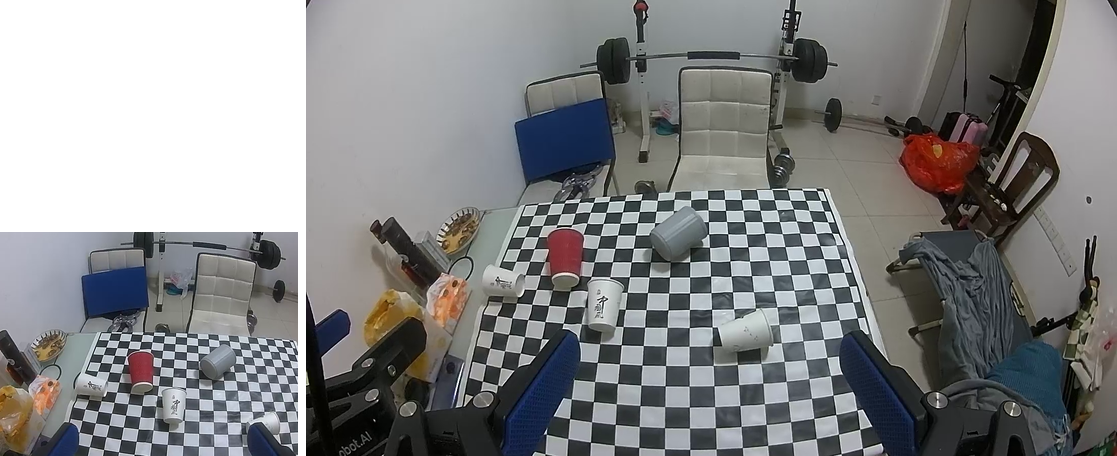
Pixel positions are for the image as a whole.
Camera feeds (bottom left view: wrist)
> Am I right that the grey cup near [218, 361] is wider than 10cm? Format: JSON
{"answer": false}
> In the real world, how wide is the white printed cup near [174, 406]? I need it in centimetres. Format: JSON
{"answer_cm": 6.4}
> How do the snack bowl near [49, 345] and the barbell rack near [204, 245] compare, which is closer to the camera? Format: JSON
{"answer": "snack bowl"}
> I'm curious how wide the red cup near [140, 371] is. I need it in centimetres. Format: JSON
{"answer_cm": 7.6}
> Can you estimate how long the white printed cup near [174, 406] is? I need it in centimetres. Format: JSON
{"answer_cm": 10.8}
